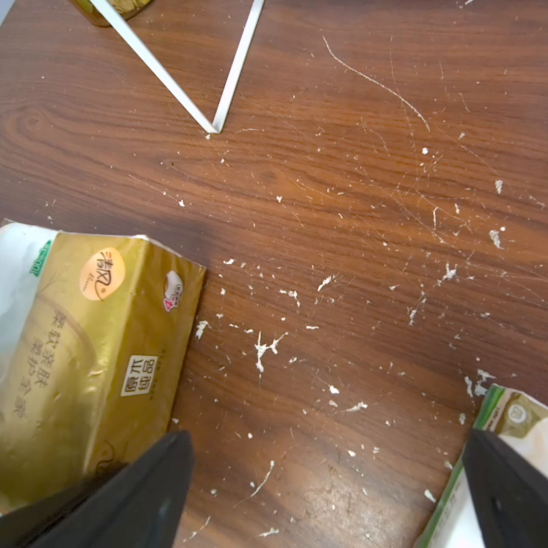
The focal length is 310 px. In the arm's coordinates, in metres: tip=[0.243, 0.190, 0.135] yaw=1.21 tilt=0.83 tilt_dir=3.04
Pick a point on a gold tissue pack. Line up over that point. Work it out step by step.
Gold tissue pack: at (93, 375)
Spot straight below the gripper: (364, 417)
Gap right in the image ≈ -0.151 m
Gap up in the image ≈ 0.023 m
Image right, in the arm's axes = (cos(yaw), sin(yaw)) = (cos(1.21), sin(1.21)) = (0.353, 0.936)
Image up, in the arm's axes = (-sin(yaw), cos(yaw)) = (-0.936, 0.353)
Move = gap right × image right + gap up × image up = -0.151 × (0.353, 0.936) + 0.023 × (-0.936, 0.353) = (-0.075, -0.133) m
Target = tip + move = (0.243, 0.190) + (-0.075, -0.133) = (0.168, 0.057) m
Length of the move = √((-0.075)² + (-0.133)²) = 0.153 m
Lined up before the move (within 0.02 m)? 0.153 ≥ 0.02, so no
